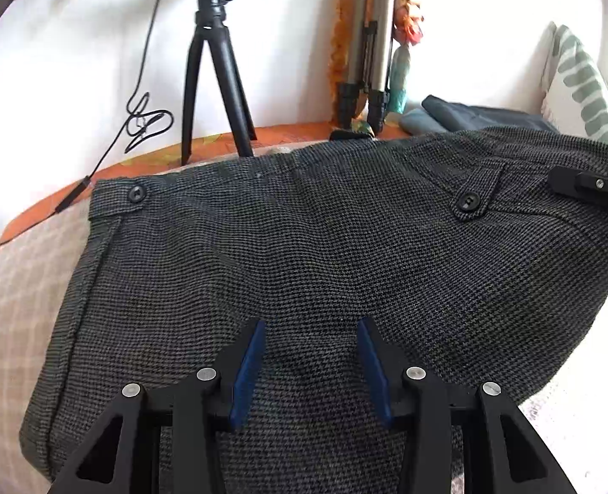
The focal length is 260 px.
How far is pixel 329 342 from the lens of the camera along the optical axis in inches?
4.68

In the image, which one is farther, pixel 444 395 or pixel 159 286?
pixel 159 286

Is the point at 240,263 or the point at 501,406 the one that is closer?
the point at 501,406

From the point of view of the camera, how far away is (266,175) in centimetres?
19.6

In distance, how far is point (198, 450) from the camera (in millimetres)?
44

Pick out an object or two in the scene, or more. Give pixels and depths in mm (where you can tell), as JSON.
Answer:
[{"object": "cable", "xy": [142, 122]}, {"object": "black tripod", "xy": [225, 71], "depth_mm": 201}, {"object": "beige checked bed cover", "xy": [14, 314]}]

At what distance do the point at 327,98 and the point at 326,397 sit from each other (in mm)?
377

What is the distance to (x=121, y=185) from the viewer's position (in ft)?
0.580

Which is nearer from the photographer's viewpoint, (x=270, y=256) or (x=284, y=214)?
(x=270, y=256)

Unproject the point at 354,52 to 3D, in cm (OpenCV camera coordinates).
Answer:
(6.3, -25.2, 26.6)

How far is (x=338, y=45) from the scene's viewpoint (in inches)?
10.66

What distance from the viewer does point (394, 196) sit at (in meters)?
0.169

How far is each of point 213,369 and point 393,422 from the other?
0.059m

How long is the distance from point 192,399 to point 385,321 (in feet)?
0.318

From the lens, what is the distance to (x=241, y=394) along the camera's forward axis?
0.228ft

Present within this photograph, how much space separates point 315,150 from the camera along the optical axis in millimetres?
205

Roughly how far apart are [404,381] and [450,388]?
1.7 cm

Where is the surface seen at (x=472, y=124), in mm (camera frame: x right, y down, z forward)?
(235, -176, 285)
